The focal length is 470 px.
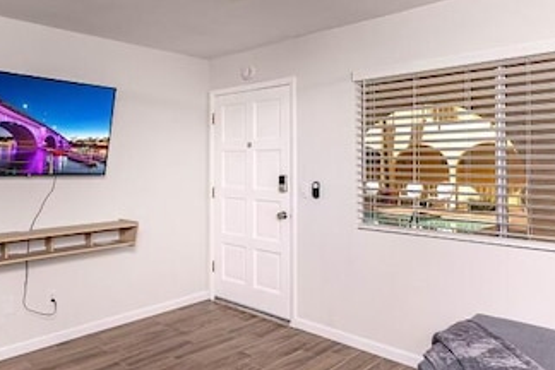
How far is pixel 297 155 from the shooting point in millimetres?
4049

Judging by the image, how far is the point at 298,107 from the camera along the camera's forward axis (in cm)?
402

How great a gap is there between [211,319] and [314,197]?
143 centimetres

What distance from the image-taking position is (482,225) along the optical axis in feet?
10.6

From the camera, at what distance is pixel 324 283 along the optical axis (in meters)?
3.92

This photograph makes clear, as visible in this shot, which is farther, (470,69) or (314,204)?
(314,204)

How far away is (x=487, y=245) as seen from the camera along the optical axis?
10.5 ft

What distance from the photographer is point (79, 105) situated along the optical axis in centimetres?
339

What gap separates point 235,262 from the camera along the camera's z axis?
457cm

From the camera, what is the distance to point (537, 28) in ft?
9.69

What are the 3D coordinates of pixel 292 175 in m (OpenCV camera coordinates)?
(0.09, -0.09, 4.08)

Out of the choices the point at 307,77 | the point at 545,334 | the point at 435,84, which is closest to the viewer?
the point at 545,334

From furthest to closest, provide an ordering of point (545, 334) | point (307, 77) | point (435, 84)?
point (307, 77), point (435, 84), point (545, 334)

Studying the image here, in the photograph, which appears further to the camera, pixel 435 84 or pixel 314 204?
pixel 314 204

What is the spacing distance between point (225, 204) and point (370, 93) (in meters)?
1.81

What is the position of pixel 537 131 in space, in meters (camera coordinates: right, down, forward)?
(1.45, -0.33, 3.01)

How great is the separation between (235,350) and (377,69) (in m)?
2.32

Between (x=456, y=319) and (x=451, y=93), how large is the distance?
57.5 inches

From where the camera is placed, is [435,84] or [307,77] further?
[307,77]

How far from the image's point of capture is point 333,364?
3.44m

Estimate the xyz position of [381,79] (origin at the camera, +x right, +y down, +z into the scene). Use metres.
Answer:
(0.72, -0.78, 3.56)

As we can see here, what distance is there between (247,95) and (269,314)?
2015 millimetres

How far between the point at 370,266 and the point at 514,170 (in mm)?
1149
